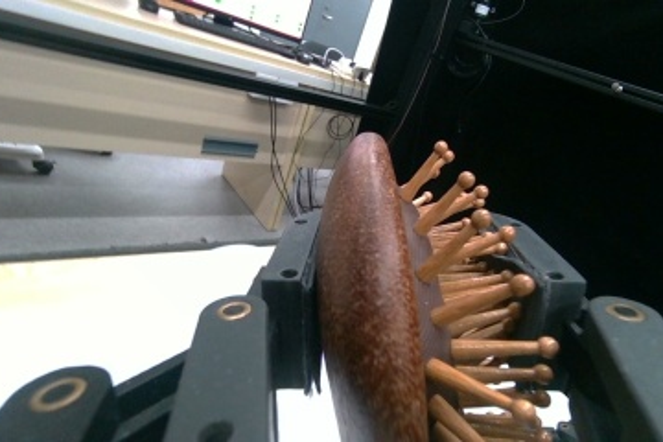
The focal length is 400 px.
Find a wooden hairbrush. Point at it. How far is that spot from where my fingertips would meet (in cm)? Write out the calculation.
Where the fingertips would meet: pixel (397, 247), depth: about 11.4 cm
Wooden hairbrush: pixel (439, 367), depth: about 7.4 cm
Forward = object depth - fingertip depth = 7.4 - 11.4 = -4.0 cm
Right of the fingertips: about 0.4 cm
Down from the fingertips: about 2.0 cm
Total distance = sqrt(forward^2 + right^2 + down^2) = sqrt((-4.0)^2 + 0.4^2 + 2.0^2) = 4.5 cm
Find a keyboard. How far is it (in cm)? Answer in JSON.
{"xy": [286, 50], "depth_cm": 156.2}
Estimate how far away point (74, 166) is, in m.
1.69
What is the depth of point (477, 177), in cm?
146.0
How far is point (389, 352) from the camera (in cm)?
6.5
